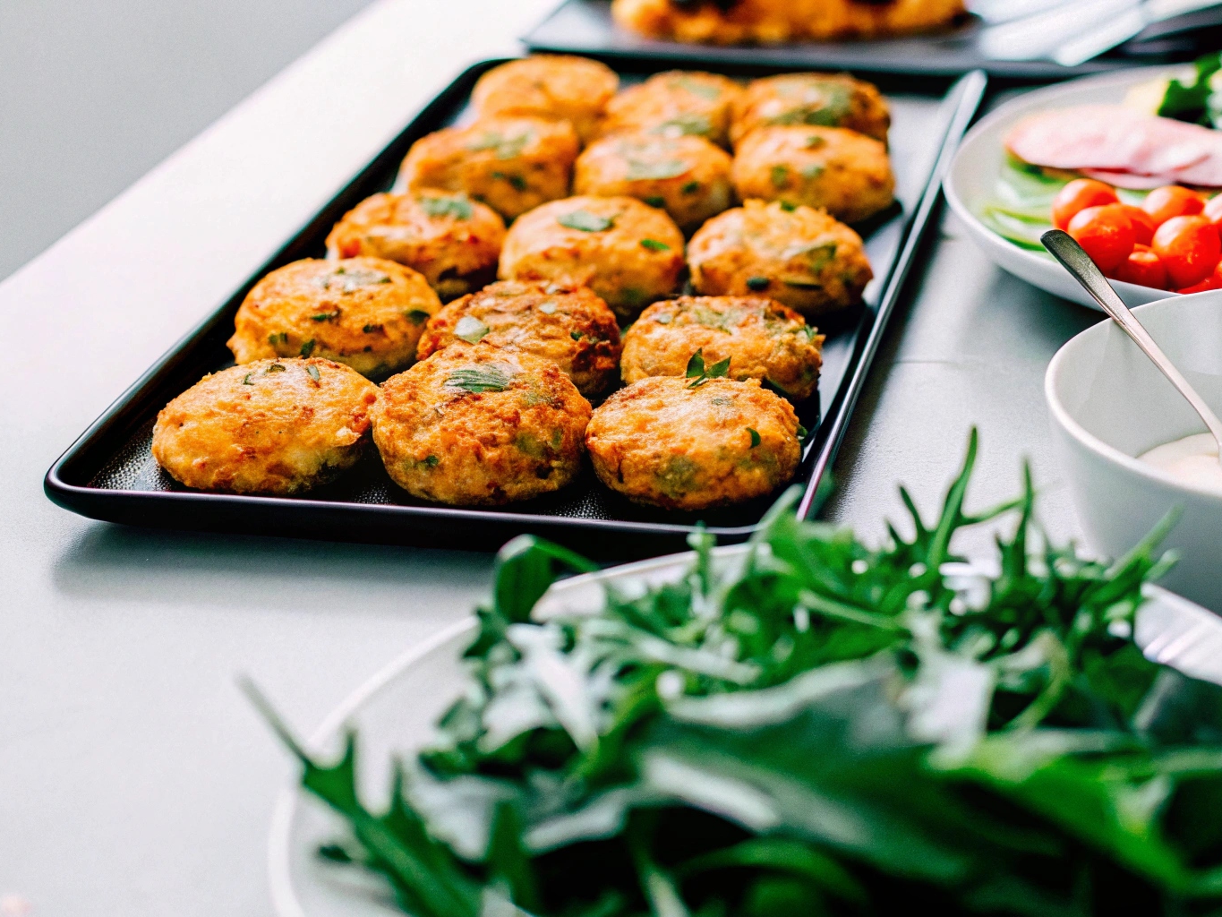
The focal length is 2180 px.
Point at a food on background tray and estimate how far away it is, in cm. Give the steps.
Pixel: (266, 427)
Edges: (151, 449), (371, 407)
Apparent size = sqrt((371 - 151)^2 + (449 - 407)^2) = 224 px
Actual size ≈ 7.1 cm
Depth = focal length * actual size / apparent size = 2180 * 7.1 / 224 = 69.1 cm
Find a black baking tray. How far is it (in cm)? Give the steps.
Pixel: (566, 513)
Edges: (57, 501), (924, 240)
Apparent size = sqrt((924 - 57)^2 + (501 - 240)^2) = 905 px
Actual size ≈ 29.2 cm
Depth = focal length * actual size / apparent size = 2180 * 29.2 / 905 = 70.3 cm
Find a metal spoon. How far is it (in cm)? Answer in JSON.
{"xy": [1137, 334], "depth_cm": 64.6}
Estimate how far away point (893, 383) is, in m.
0.757
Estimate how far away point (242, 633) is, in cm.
64.2
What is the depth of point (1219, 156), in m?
0.849
